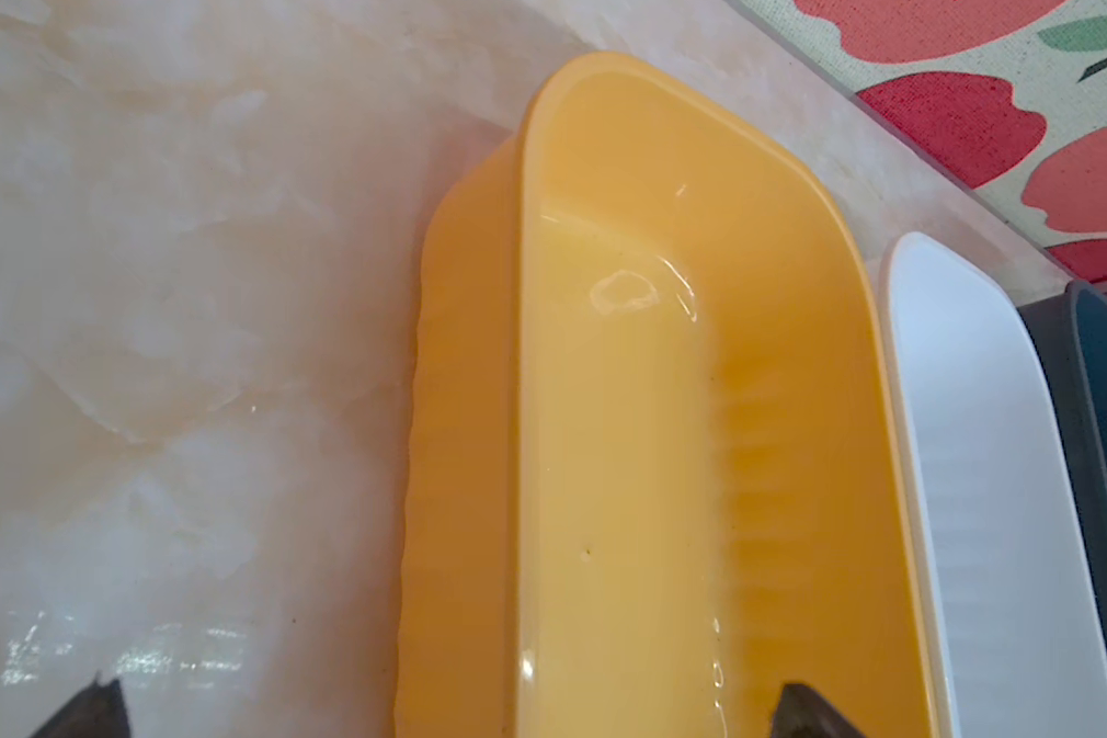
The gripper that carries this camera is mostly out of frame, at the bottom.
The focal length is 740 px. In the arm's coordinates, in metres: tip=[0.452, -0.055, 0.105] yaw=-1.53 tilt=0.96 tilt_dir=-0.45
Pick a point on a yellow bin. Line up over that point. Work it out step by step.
Yellow bin: at (655, 524)
Going straight down, the gripper lands at: (206, 662)
Error right in the picture ~ 0.153 m
Error up in the picture ~ 0.033 m
Picture right, in the arm's axes = (cos(yaw), sin(yaw)) = (cos(-1.53), sin(-1.53)) = (0.041, -0.999)
Picture up, in the arm's axes = (-sin(yaw), cos(yaw)) = (0.999, 0.041)
Move = error right * picture right + error up * picture up = 0.153 * (0.041, -0.999) + 0.033 * (0.999, 0.041) = (0.039, -0.151) m
New position = tip + move = (0.452, -0.055) + (0.039, -0.151) = (0.491, -0.206) m
Distance to move = sqrt(0.039**2 + (-0.151)**2) = 0.156 m
Lined up to begin with (within 0.02 m)? 0.156 >= 0.02, so no
